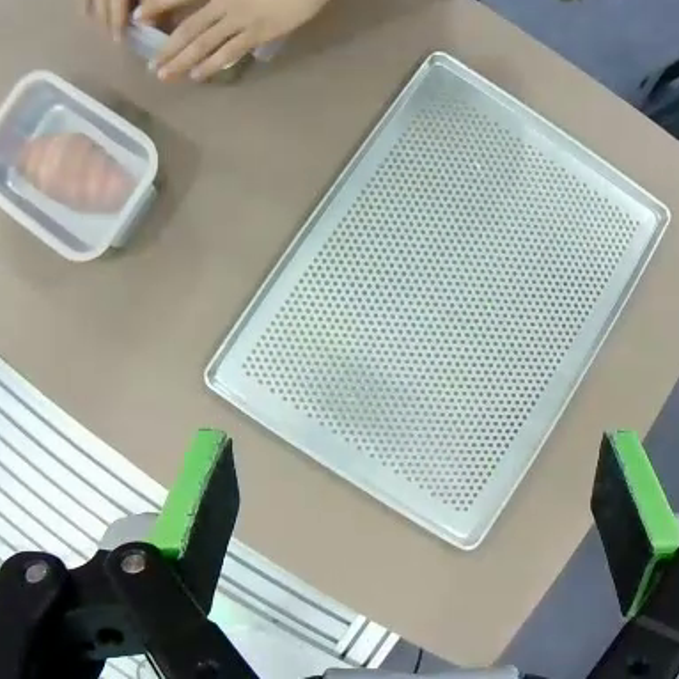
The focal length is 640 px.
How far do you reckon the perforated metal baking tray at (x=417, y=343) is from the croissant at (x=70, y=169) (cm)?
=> 37.5 centimetres
